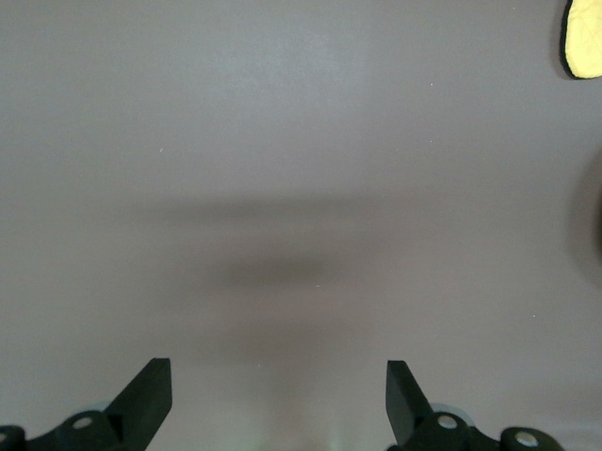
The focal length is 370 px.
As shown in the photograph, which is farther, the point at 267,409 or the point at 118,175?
the point at 267,409

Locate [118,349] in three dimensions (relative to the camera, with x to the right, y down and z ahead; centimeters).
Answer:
(-28.6, 18.4, 55.6)

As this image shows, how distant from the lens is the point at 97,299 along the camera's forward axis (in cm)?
53.1

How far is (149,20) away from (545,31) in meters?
0.506

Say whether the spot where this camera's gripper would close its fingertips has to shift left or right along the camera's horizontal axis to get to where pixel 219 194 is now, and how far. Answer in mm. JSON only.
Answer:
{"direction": "left", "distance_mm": 105}

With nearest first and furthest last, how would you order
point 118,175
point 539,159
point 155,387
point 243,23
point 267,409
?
point 155,387, point 243,23, point 118,175, point 539,159, point 267,409

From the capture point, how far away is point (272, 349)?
1.883 feet

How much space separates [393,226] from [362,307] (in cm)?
13.6

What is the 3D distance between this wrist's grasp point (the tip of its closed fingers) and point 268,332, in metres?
0.415

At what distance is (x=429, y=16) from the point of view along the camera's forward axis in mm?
460

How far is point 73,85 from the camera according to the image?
452 mm

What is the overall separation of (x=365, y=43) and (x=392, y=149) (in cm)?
14.1

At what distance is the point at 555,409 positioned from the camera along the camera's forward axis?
65.2cm

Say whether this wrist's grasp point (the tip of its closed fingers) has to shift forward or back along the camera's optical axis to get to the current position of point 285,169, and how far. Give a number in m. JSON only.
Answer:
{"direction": "forward", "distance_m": 0.334}

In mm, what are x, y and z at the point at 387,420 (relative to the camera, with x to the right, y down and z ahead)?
(145, 334, 632)

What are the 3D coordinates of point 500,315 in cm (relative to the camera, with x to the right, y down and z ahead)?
(32.1, 14.0, 59.0)

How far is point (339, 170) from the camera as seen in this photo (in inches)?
19.86

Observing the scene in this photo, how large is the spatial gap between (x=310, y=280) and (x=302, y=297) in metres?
0.030

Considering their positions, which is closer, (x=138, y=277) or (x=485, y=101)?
(x=485, y=101)

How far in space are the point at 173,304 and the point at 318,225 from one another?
9.70 inches

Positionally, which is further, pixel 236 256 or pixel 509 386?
pixel 509 386

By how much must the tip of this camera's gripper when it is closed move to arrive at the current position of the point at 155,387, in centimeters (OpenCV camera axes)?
(-4.5, -0.4, -3.0)

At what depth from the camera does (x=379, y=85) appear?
1.570 feet

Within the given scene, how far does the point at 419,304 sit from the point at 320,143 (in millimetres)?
296

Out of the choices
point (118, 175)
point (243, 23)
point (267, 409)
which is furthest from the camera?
point (267, 409)

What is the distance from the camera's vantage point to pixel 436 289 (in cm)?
56.8

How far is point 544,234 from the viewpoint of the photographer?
556 mm
